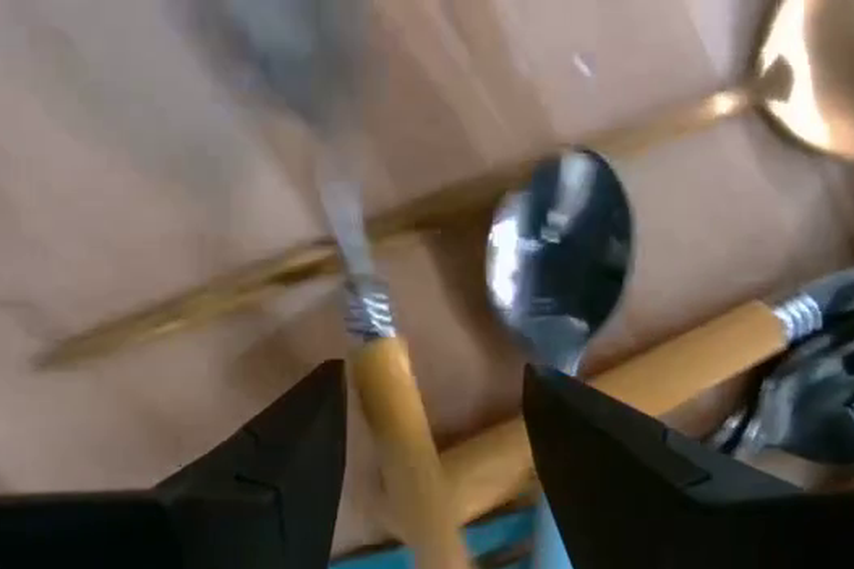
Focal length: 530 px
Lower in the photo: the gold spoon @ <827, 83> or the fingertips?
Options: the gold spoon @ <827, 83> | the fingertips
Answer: the fingertips
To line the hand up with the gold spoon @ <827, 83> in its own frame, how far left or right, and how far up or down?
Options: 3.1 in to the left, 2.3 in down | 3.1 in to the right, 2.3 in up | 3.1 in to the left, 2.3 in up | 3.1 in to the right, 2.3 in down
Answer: 3.1 in to the right, 2.3 in up
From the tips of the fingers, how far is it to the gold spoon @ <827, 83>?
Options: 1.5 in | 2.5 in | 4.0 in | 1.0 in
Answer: 4.0 in
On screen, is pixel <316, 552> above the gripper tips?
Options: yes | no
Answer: no
